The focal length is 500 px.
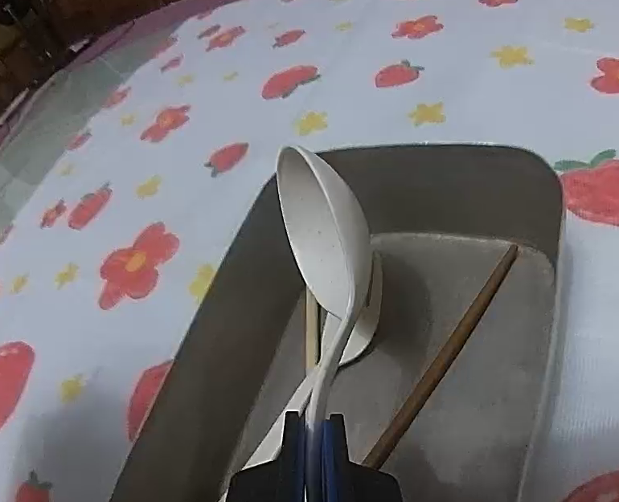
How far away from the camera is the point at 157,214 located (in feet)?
1.119

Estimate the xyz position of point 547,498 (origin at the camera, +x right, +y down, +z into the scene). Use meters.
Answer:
(0.080, 0.081, 0.137)

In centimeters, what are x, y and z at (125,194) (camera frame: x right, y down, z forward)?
(-14.9, -4.8, 38.3)

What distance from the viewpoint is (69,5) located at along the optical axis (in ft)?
5.118

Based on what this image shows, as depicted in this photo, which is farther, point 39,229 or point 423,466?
point 39,229

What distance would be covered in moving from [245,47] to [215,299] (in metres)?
0.391

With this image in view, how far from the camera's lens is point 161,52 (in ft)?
2.045

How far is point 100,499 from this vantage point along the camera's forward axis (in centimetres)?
20.4

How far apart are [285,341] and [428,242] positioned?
3.12 inches

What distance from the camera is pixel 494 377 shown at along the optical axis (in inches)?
6.75

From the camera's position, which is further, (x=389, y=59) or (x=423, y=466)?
(x=389, y=59)

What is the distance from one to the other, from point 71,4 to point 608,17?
184.4cm

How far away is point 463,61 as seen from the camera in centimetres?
32.2

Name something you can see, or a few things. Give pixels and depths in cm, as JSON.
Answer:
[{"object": "large cream spoon", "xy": [325, 233], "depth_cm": 16.5}]

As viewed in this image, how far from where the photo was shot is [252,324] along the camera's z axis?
20.4 centimetres

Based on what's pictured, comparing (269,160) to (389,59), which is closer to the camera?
(269,160)

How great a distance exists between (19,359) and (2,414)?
44 mm

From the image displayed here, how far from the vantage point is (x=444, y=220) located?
213 mm
